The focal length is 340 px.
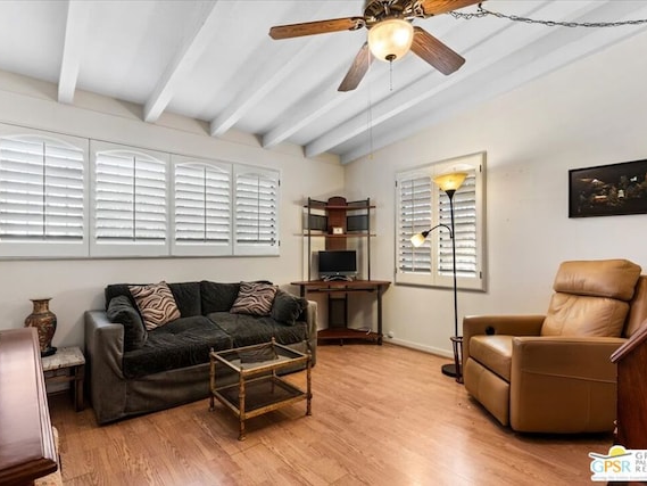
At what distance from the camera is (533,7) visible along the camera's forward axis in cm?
234

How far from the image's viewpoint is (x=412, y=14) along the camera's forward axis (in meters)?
1.57

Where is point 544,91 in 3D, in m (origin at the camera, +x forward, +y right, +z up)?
(3.04, 2.02, 1.39)

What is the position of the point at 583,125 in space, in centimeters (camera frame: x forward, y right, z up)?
(280, 220, 99)

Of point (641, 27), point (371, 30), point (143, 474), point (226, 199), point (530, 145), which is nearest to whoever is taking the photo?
point (371, 30)

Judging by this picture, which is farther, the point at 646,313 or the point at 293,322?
the point at 293,322

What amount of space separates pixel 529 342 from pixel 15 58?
4167 mm

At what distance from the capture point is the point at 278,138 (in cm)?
399

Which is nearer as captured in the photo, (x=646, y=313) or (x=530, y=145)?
(x=646, y=313)

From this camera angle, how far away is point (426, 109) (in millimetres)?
3761

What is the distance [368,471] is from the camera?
1820 millimetres

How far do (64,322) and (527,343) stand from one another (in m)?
3.60

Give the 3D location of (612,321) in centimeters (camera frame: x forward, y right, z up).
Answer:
(222, 194, -53)

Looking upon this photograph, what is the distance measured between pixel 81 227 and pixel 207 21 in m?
2.13

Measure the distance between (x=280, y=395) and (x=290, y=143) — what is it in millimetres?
3190

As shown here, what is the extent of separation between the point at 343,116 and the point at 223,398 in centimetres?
309

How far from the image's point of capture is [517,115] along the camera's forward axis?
3196 mm

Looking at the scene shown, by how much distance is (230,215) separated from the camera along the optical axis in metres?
3.97

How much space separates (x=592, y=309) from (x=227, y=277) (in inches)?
135

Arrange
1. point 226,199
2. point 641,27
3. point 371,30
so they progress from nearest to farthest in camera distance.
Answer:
point 371,30, point 641,27, point 226,199

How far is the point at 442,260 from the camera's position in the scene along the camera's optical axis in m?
3.75

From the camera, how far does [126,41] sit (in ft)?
7.96

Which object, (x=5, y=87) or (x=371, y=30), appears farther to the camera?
(x=5, y=87)
